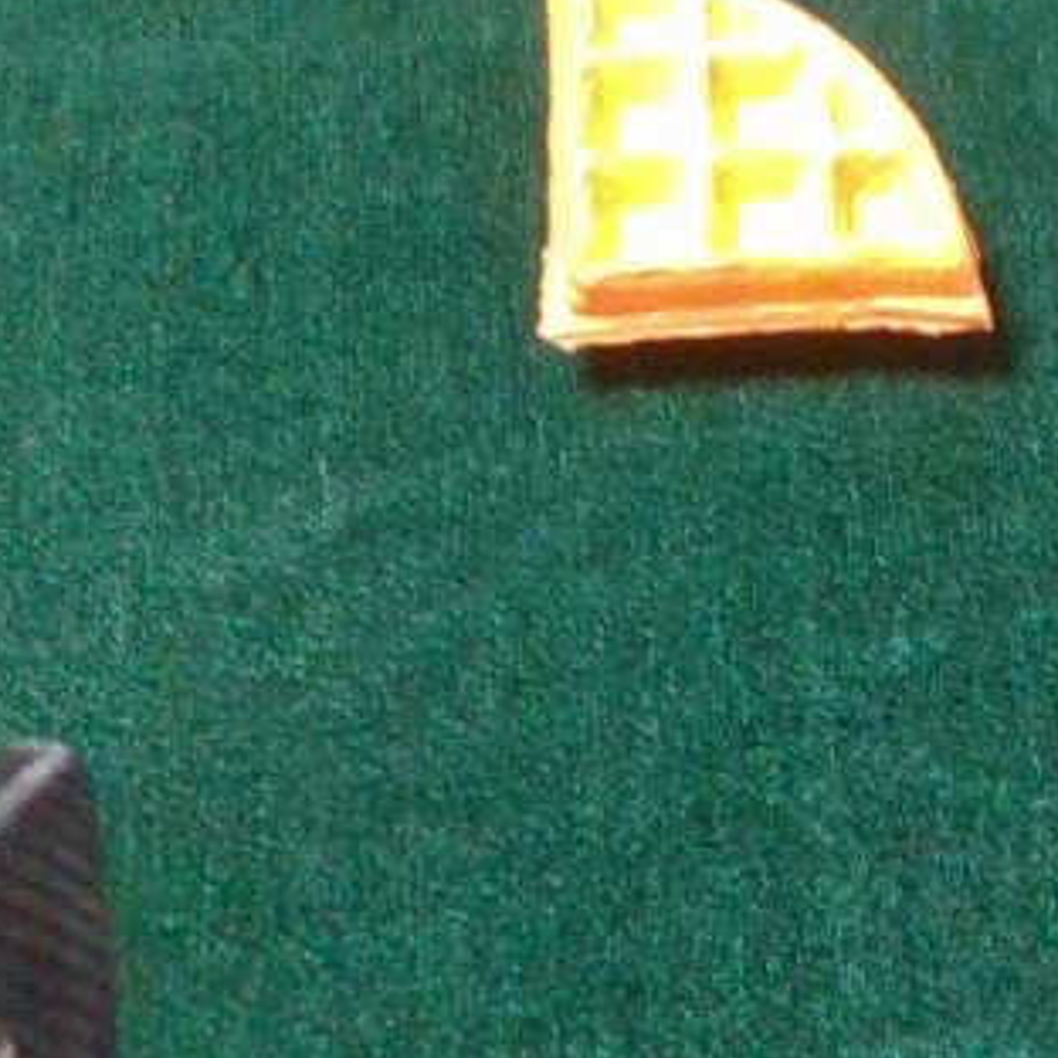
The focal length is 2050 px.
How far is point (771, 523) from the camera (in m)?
0.397
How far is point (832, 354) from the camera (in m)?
0.412
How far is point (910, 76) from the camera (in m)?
0.439
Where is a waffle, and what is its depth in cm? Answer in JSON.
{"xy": [751, 188], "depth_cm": 39.2}
